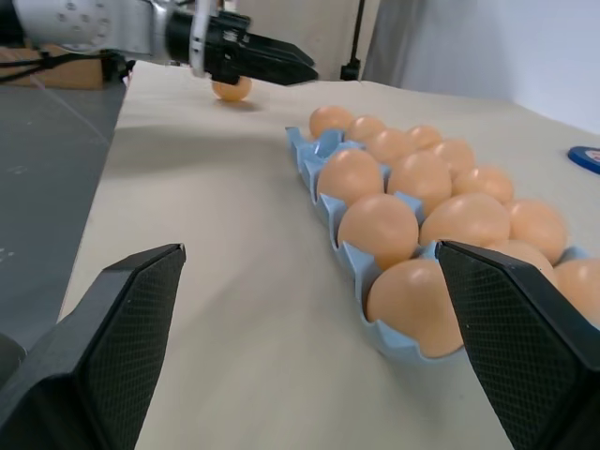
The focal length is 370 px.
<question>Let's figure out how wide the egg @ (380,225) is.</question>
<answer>About 3.8 centimetres.</answer>
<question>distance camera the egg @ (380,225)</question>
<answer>About 17.6 centimetres.</answer>
